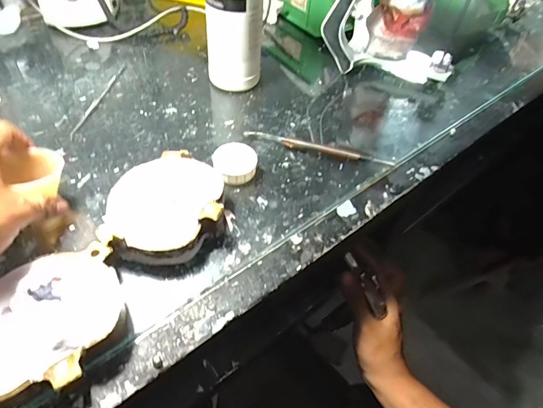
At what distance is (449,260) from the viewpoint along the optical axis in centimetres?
135.0

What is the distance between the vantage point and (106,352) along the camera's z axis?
272 millimetres

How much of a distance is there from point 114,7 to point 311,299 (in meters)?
0.538

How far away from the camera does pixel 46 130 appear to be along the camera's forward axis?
41.5 cm

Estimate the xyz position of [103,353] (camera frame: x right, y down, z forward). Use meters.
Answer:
(-0.123, 0.110, 0.271)

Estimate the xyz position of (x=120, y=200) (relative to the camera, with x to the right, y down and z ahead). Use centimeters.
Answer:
(-13.0, -0.3, 31.9)

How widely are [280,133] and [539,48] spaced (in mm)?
627

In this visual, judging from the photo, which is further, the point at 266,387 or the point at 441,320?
the point at 441,320

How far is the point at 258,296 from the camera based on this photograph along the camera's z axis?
0.308 meters

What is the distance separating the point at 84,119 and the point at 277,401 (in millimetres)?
418

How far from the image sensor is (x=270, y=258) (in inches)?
13.16

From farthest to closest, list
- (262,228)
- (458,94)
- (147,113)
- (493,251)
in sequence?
(493,251) → (458,94) → (147,113) → (262,228)

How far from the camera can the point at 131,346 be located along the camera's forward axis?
0.275m

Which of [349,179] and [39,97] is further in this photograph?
[39,97]

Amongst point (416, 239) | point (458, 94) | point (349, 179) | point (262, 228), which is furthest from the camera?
point (416, 239)

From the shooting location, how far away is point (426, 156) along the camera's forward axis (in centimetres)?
44.0

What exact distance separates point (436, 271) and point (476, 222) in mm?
293

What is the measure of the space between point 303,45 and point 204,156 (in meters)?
0.352

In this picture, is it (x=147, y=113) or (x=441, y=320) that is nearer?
(x=147, y=113)

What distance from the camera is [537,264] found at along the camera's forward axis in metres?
1.130

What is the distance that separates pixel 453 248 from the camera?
4.316 feet

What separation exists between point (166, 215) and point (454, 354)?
3.533 feet

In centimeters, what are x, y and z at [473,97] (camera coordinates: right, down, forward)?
(29.3, -15.5, 53.6)
